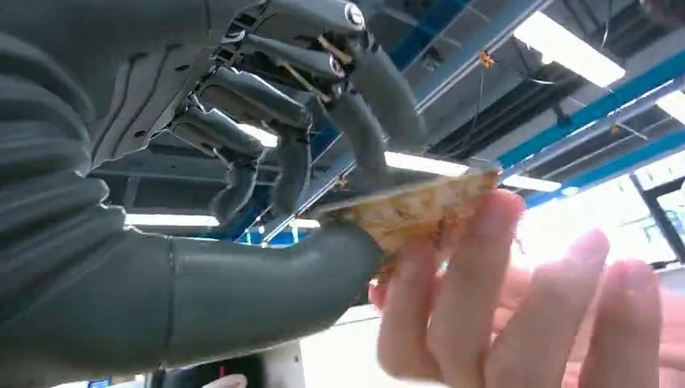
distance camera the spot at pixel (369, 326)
0.416 metres.

